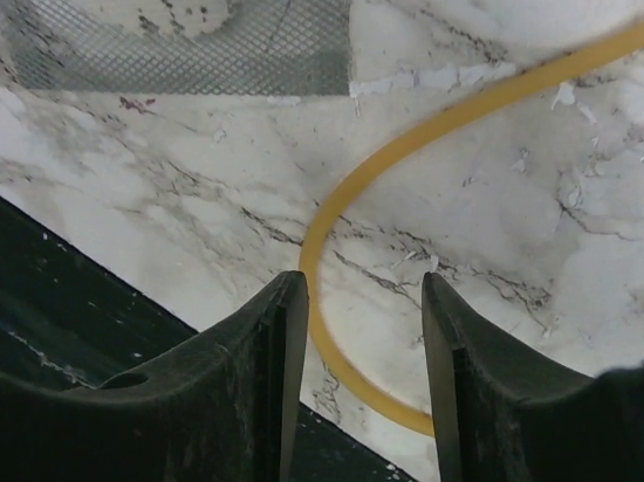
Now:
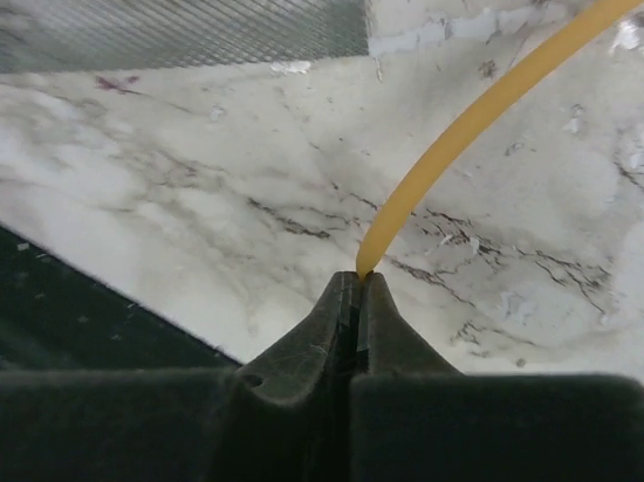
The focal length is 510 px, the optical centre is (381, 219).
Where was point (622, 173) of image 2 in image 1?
[562, 208]
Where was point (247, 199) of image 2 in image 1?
[241, 209]
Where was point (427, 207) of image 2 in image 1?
[395, 226]
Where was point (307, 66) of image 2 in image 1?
[297, 100]
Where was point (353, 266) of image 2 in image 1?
[328, 273]
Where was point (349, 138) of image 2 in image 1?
[330, 163]
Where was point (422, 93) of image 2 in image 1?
[392, 129]
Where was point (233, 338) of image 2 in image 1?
hidden
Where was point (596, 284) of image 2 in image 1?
[539, 304]
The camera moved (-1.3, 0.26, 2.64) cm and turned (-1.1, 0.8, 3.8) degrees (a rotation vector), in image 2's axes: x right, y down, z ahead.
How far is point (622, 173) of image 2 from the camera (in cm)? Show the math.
Match in image 1: (562, 208)
Lens distortion: small
Corrected for the turn = (562, 208) rotated by (1.1, -0.8, -3.8) degrees = (553, 187)
Shift in x = 553 - 622 = -69 px
Pixels from centre = 553 - 381 = 172 px
Depth = (focal length * move right - pixels from centre * move ahead) / shift = (510 * (-1.3) - 172 * 2.64) / (-69) = (-663 - 454.08) / (-69) = -1117.08 / (-69) = 16.2 cm
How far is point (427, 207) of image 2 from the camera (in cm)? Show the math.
Match in image 1: (395, 226)
Lens distortion: small
Corrected for the turn = (395, 226) rotated by (1.1, -0.8, -3.8) degrees = (388, 216)
Shift in x = 388 - 427 = -39 px
Pixels from centre = 388 - 381 = 7 px
Depth = (focal length * move right - pixels from centre * move ahead) / shift = (510 * (-1.3) - 7 * 2.64) / (-39) = (-663 - 18.48) / (-39) = -681.48 / (-39) = 17.5 cm
